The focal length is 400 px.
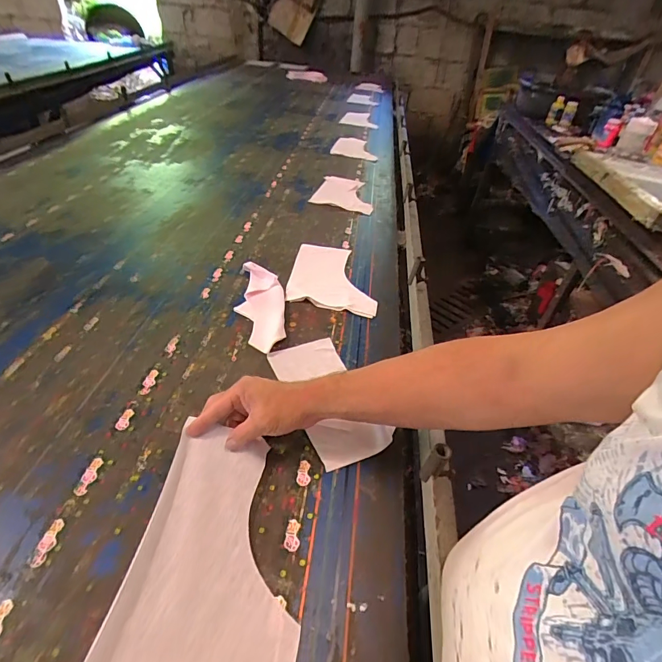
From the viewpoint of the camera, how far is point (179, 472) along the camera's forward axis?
47.5 cm

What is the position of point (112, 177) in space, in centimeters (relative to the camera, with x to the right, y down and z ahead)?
(-69.0, -48.5, 125.1)

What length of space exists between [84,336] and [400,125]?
6.423 ft

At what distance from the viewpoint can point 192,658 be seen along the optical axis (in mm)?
347

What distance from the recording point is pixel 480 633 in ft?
0.94

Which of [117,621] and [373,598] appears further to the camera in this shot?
[373,598]

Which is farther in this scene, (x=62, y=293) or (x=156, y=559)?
(x=62, y=293)

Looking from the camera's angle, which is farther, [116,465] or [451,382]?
[116,465]

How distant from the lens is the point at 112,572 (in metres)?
0.40

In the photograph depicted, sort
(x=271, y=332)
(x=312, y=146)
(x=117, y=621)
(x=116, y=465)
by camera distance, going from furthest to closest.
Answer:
(x=312, y=146)
(x=271, y=332)
(x=116, y=465)
(x=117, y=621)

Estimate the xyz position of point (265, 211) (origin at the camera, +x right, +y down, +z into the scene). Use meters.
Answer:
(-0.177, -0.324, 1.074)

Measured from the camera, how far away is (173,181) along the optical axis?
1237mm

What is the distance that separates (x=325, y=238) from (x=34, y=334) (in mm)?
644

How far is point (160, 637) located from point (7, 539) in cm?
20.4

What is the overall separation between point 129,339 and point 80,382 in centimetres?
10.7

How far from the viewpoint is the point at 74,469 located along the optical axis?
48.1 cm

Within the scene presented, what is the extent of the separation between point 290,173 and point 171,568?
124.9 centimetres

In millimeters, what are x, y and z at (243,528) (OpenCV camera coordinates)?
(-97, 218, 438)

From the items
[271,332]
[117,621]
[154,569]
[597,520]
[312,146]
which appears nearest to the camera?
[597,520]

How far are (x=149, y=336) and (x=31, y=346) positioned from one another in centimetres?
17.7

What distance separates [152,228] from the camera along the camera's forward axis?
0.98 m

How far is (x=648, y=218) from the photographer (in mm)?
1073

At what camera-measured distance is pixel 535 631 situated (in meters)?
0.25
